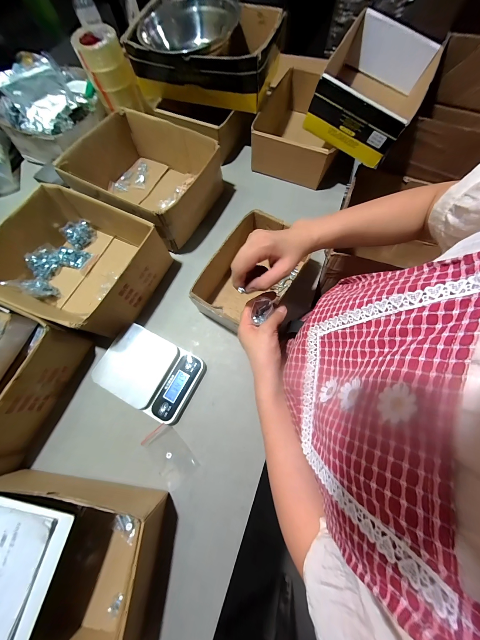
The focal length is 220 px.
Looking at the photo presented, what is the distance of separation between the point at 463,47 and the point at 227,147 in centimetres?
67.5

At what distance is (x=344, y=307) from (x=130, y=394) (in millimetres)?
418

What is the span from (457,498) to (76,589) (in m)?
0.566

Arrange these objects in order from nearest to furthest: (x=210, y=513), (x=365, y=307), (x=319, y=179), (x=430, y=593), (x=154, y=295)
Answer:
(x=430, y=593), (x=365, y=307), (x=210, y=513), (x=154, y=295), (x=319, y=179)

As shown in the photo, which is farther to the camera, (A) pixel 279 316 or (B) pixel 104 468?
(B) pixel 104 468

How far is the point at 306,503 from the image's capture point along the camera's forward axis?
27.3 cm

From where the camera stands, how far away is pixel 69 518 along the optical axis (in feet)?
1.040

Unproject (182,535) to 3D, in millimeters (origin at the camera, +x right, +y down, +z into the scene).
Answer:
(-101, 376, 384)

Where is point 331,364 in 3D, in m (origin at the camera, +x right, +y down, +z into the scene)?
(0.104, 0.051, 0.250)

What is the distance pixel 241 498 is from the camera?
401 millimetres

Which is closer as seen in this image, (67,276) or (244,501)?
(244,501)

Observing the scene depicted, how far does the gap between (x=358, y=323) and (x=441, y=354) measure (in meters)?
0.078

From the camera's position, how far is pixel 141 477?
0.422 m

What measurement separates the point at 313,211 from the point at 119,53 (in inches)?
26.95

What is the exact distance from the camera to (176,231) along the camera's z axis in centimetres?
52.5

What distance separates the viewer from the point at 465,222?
251 millimetres

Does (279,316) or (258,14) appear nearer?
(279,316)

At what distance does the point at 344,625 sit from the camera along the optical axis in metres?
0.187

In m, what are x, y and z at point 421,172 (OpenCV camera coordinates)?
(0.456, -0.372, 0.554)

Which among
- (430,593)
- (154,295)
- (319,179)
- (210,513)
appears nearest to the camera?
(430,593)

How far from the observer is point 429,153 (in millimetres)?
519

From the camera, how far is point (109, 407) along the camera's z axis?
46.3 cm

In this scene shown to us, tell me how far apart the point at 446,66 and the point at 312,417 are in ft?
3.396
